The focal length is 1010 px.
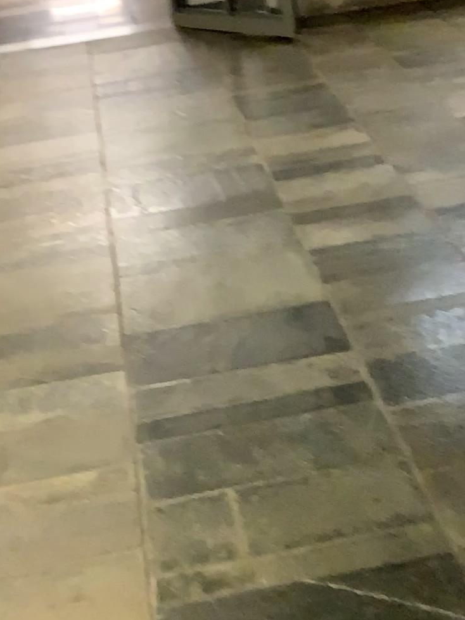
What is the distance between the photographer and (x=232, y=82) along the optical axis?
4739 millimetres

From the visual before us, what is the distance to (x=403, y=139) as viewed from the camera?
3.87 m

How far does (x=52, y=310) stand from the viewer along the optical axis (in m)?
2.96

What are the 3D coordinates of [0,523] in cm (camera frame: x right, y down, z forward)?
(-50, 46, 213)

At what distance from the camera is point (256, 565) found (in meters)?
1.93

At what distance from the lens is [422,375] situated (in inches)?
95.8

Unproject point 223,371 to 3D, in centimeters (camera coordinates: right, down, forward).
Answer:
(-2, 16, 256)

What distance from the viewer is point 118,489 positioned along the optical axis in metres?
2.18

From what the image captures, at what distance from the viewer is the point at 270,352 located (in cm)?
261

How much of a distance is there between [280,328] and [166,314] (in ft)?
1.14

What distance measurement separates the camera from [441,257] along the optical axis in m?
2.96

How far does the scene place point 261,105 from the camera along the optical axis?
4394 mm

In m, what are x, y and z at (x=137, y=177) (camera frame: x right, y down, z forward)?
(-0.35, -0.49, 3.80)
